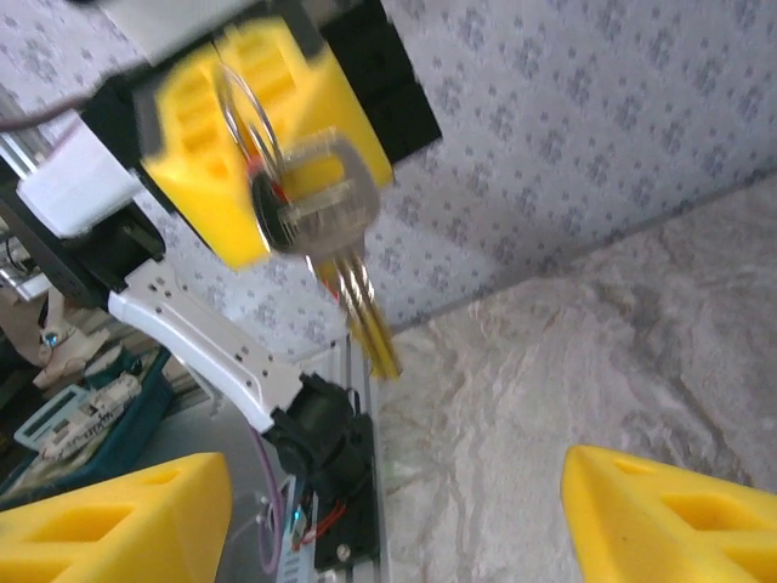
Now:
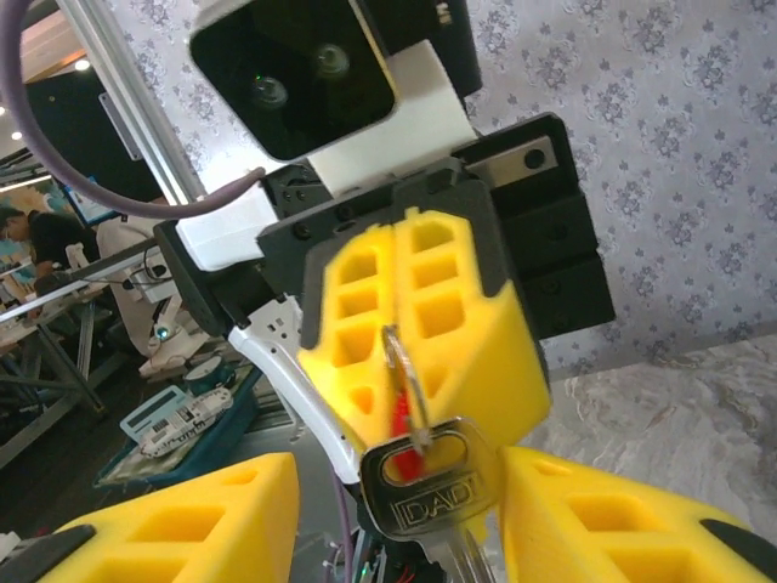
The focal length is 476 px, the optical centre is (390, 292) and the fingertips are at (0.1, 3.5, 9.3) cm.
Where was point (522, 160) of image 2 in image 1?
[333, 2]
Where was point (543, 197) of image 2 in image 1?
[357, 31]
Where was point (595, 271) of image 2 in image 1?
[415, 94]
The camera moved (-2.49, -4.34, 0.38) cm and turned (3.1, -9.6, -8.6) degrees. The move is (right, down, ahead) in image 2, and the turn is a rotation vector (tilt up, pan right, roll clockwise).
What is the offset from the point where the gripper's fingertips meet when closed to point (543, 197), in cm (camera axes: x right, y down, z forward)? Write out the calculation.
Same point in image 1: (357, 31)
Lens distortion: small
Corrected for the turn = (357, 31) rotated by (-3.1, 9.6, 8.6) degrees = (473, 65)
Parallax in y = 65 - 197 = -132 px
Pixels from centre = 65 - 292 = -227 px
Depth = (focal length × move down - pixels from centre × move ahead) / parallax = (476 × (-4.34) - (-227) × 0.38) / (-132) = (-2065.84 - (-86.26)) / (-132) = -1979.58 / (-132) = 15.0 cm
Right of the camera = (x - centre x) × depth / focal length = (543 - 390) × 15.0 / 476 = 4.8 cm
Down from the camera = (y - centre y) × depth / focal length = (197 - 292) × 15.0 / 476 = -3.0 cm
Offset = (right, down, depth) - fingertips = (4.8, -3.0, 15.0) - (0.1, 3.5, 9.3) = (4.7, -6.5, 5.7) cm
Between the fingers? no
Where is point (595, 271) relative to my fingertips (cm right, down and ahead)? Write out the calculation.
Same point in image 1: (415, 94)
Lens distortion: small
Corrected for the turn = (415, 94) rotated by (-3.1, 9.6, 8.6) degrees = (523, 130)
Parallax in y = 130 - 271 = -141 px
Pixels from centre = 130 - 292 = -162 px
Depth = (focal length × move down - pixels from centre × move ahead) / parallax = (476 × (-4.34) - (-162) × 0.38) / (-141) = (-2065.84 - (-61.56)) / (-141) = -2004.28 / (-141) = 14.2 cm
Right of the camera = (x - centre x) × depth / focal length = (595 - 390) × 14.2 / 476 = 6.1 cm
Down from the camera = (y - centre y) × depth / focal length = (271 - 292) × 14.2 / 476 = -0.6 cm
Offset = (right, down, depth) - fingertips = (6.1, -0.6, 14.2) - (0.1, 3.5, 9.3) = (6.0, -4.1, 4.9) cm
Between the fingers? no
